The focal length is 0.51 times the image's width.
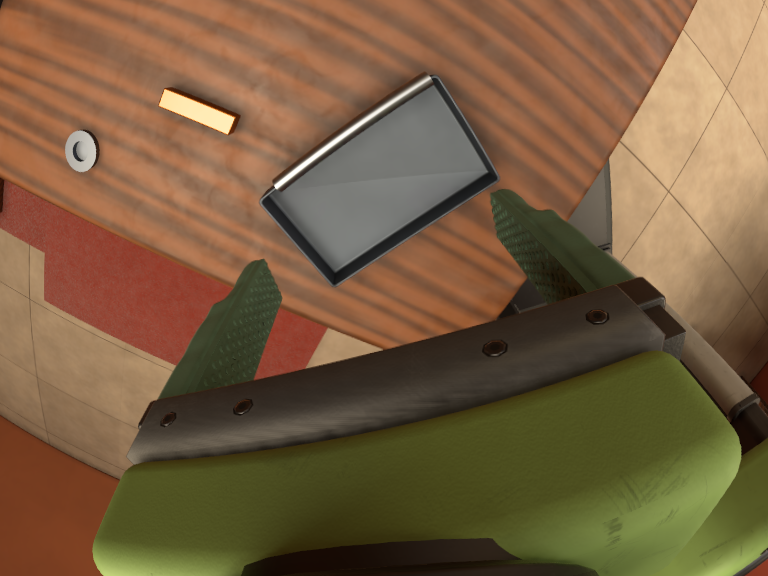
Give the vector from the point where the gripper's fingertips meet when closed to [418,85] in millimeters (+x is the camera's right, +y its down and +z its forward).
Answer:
(33, -165, 140)

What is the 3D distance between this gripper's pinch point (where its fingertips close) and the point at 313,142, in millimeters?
257

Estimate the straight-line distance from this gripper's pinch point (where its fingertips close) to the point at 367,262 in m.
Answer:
0.247

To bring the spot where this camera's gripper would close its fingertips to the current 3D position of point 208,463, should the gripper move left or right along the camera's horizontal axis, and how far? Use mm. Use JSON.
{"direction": "left", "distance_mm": 30}

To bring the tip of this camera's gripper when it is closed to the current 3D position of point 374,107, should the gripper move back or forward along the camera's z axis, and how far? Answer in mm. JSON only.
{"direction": "forward", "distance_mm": 150}

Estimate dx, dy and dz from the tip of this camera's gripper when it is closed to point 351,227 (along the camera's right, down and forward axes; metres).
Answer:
(-0.035, -0.049, 0.254)

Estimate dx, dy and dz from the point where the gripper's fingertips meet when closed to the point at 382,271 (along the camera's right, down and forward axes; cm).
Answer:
(0.0, 0.0, 28.9)

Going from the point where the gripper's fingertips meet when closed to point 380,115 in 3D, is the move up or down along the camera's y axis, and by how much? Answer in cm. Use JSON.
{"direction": "up", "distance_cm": 13.9}

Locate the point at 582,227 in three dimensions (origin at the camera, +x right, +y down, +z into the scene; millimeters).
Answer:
(555, -169, 996)

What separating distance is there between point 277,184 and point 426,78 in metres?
0.173

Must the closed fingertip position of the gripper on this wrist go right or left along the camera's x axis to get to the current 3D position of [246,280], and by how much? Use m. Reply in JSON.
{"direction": "left", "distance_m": 0.059}

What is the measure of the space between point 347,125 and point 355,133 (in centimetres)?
1.1

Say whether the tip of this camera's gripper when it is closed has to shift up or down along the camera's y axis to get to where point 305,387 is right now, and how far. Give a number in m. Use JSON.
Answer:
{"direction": "down", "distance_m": 0.039}

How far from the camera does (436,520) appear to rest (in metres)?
0.042

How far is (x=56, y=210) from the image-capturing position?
1091 millimetres

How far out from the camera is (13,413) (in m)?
1.642

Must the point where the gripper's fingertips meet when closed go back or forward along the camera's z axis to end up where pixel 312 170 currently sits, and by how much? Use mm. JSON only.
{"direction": "forward", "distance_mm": 218}

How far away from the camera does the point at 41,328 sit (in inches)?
53.04

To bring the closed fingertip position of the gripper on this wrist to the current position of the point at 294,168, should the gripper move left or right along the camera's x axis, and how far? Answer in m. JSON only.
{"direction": "left", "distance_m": 0.084}
